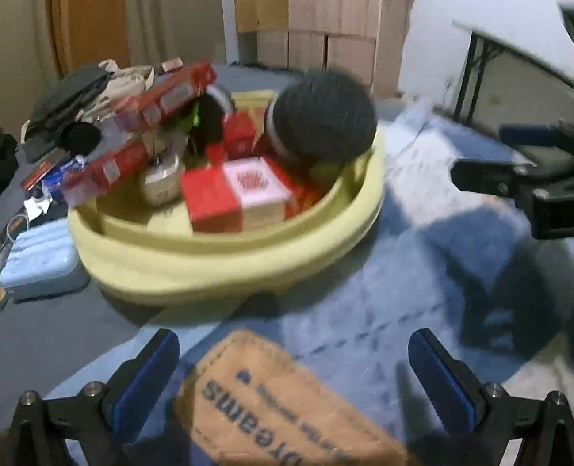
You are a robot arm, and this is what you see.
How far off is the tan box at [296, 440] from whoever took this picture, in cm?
9.9

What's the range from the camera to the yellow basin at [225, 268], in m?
0.121

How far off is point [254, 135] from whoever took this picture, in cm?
19.8

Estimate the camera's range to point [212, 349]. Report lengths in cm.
13.1

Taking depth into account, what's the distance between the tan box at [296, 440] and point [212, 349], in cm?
6.4

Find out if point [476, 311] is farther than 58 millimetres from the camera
yes

